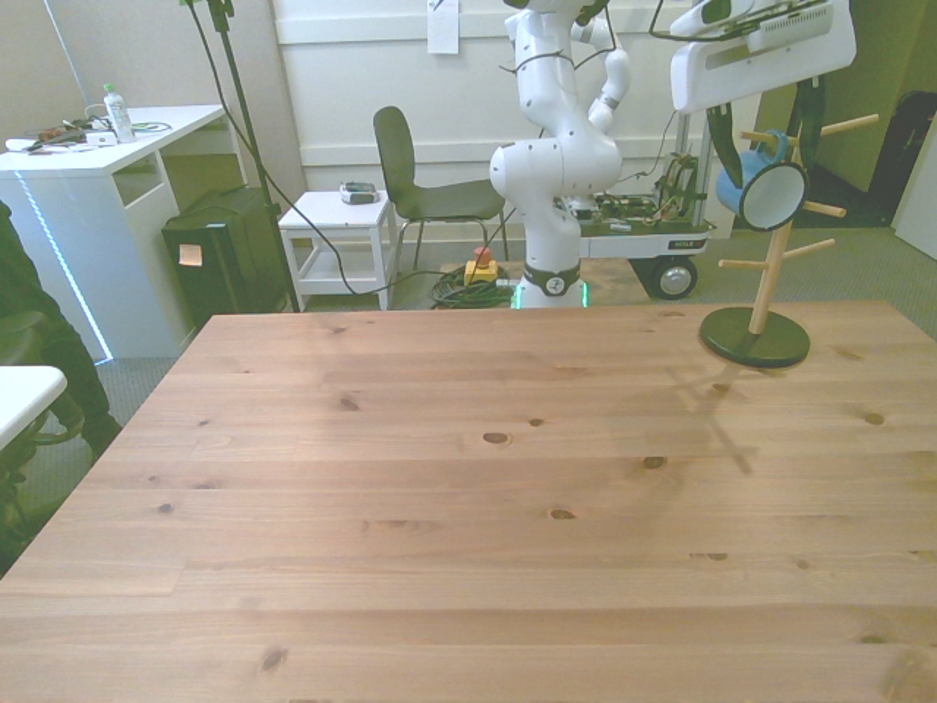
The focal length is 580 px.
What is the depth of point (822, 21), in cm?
63.0
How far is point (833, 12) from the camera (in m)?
0.625
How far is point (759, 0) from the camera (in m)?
0.599
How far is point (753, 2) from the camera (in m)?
0.600
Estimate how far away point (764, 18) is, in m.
0.614
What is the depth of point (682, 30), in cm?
63.1
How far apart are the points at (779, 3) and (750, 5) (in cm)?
2.9
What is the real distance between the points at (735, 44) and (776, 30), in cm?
4.5
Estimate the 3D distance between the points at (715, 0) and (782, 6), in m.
0.076
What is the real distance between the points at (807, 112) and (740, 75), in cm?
9.5
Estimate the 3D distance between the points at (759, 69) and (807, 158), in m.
0.123
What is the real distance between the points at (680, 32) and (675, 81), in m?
0.049
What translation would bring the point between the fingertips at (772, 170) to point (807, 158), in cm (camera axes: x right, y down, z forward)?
3.7, -1.1, -0.8
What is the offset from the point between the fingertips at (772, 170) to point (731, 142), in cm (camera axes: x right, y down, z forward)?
-5.9, -2.5, -2.2
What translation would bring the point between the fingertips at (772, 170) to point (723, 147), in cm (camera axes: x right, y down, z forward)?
-6.4, -2.3, -1.4
